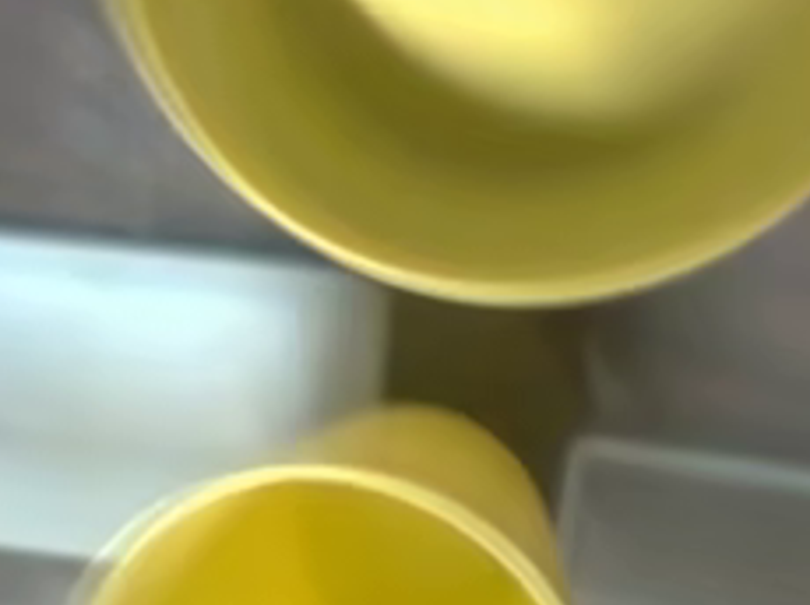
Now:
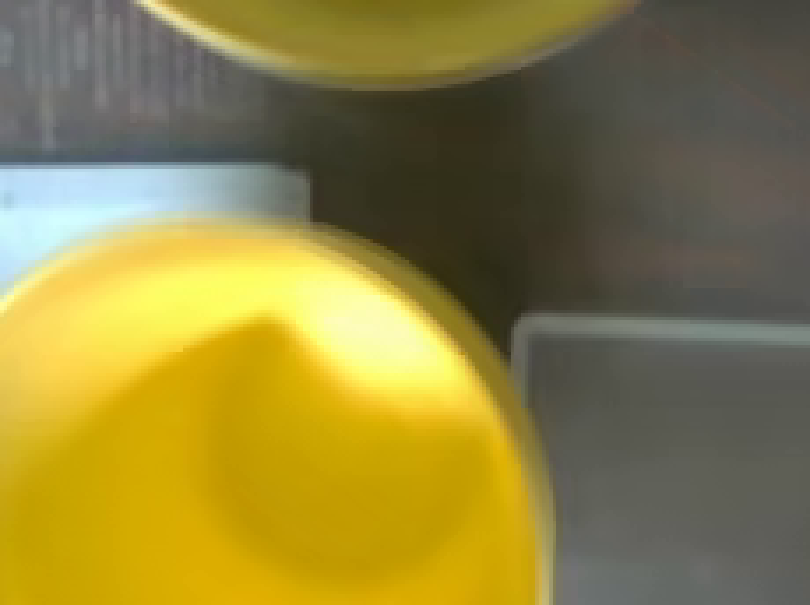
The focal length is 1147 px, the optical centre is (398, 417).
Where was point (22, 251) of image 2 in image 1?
[107, 328]
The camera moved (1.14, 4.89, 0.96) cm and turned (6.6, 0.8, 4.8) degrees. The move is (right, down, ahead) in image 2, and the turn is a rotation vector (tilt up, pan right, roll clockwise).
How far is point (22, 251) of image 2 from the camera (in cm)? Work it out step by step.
Match in image 1: (107, 328)
Lens distortion: small
Without the rotation = (107, 328) rotated by (-6.6, -0.8, -4.8) degrees = (89, 485)
Parallax in y = 485 − 251 = 234 px
Pixels from centre = 485 − 417 = 68 px
Depth = (focal length × move down − pixels from centre × move ahead) ÷ parallax = (1147 × 4.89 − 68 × 0.96) ÷ 234 = (5608.83 − 65.28) ÷ 234 = 5543.55 ÷ 234 = 23.7 cm
